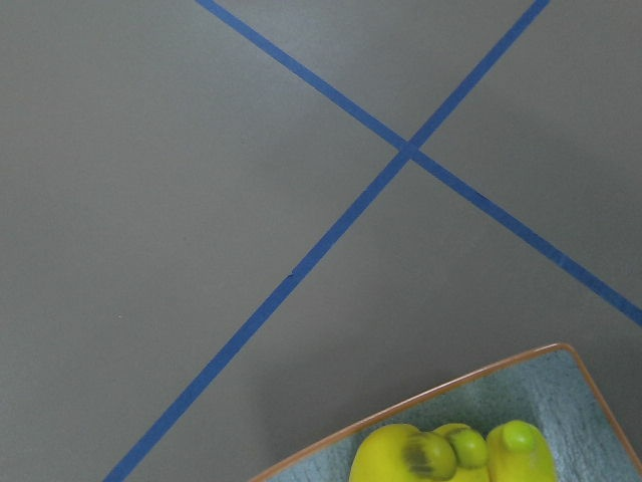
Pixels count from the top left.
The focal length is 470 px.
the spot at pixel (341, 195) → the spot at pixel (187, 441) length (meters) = 0.20
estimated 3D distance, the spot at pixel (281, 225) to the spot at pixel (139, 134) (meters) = 0.14
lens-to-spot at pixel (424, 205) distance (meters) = 0.35
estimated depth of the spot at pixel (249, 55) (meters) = 0.39
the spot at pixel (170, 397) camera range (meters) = 0.32
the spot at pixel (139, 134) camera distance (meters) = 0.37
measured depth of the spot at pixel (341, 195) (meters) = 0.35
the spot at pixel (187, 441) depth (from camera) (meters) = 0.31
